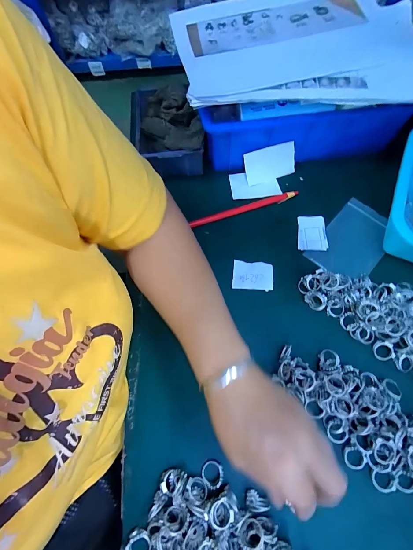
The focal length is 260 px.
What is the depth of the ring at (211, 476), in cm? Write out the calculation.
Opposite edges: (213, 459), (213, 489)
True size ≈ 3.0 cm
Size in the image = 489 − 459 = 30 px
Depth = focal length × true size / size in the image = 260 × 3.0 / 30 = 26.0 cm
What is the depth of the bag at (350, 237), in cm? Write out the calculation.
Opposite edges: (373, 209), (326, 271)
True size ≈ 10.6 cm
Size in the image = √((373 − 326)² + (271 − 209)²) = 78 px
Depth = focal length × true size / size in the image = 260 × 10.6 / 78 = 35.3 cm
